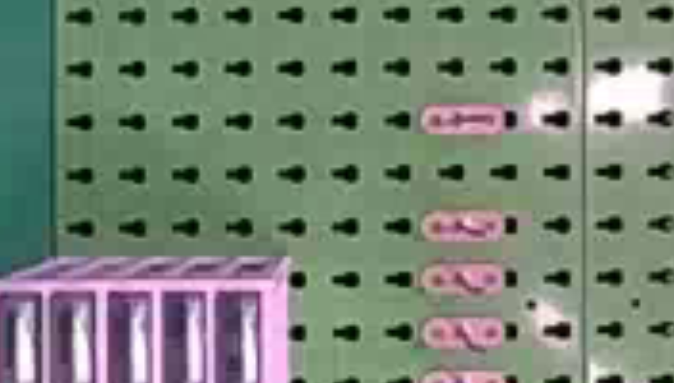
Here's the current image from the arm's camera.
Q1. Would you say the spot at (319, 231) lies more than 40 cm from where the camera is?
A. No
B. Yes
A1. B

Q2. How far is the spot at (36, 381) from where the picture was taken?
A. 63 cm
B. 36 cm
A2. A

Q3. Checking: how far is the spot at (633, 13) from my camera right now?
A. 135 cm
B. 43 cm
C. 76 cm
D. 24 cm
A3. C

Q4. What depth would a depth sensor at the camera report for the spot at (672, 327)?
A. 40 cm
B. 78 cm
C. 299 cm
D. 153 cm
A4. B

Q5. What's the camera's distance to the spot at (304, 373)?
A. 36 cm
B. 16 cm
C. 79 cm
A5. C

